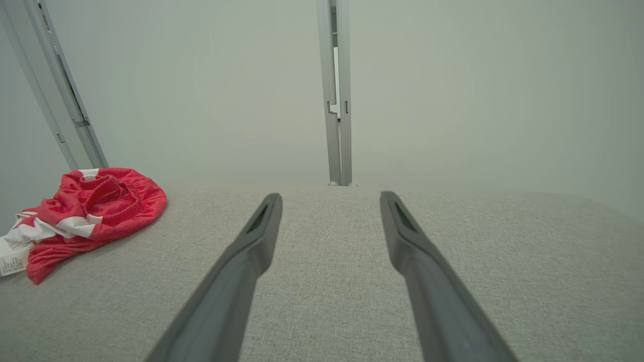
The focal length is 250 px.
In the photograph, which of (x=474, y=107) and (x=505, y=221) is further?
(x=474, y=107)

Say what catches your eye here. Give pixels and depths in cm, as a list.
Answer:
- garment [90, 210]: 38.5 cm

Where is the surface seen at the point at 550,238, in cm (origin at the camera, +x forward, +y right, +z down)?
(32.1, 30.1, 7.6)

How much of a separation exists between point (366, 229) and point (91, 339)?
1.095 ft

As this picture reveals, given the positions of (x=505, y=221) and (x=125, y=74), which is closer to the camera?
(x=505, y=221)

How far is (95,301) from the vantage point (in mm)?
281

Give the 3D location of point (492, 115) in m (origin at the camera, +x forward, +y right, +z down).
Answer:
(0.650, 0.449, -0.172)

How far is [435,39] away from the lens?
0.611m

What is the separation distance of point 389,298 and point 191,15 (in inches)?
35.66

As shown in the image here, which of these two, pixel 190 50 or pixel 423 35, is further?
pixel 190 50

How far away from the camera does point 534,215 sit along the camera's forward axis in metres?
0.370

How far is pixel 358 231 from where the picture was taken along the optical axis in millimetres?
355

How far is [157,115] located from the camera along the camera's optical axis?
35.66 inches

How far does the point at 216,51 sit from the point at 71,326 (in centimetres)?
75.3

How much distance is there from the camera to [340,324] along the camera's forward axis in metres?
0.235

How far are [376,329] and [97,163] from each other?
52.19 inches

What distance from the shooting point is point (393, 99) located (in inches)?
27.25

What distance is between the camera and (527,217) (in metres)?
0.366
